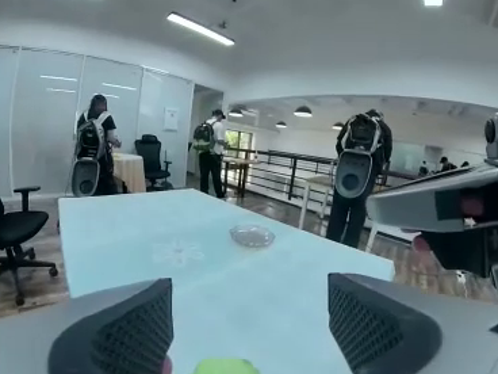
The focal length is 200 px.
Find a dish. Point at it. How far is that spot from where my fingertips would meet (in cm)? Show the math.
Where the fingertips would meet: at (263, 276), depth ≈ 11.0 cm
Dish: at (252, 236), depth ≈ 70.7 cm
Ahead = object depth - fingertip depth = 70.7 - 11.0 = 59.7 cm
Right of the fingertips ≈ 0.2 cm
Down from the fingertips ≈ 13.6 cm
Straight-line distance = √(ahead² + right² + down²) = √(59.7² + 0.2² + 13.6²) = 61.2 cm
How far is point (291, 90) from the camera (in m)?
3.530
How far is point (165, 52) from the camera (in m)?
3.160
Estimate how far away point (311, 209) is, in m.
3.621
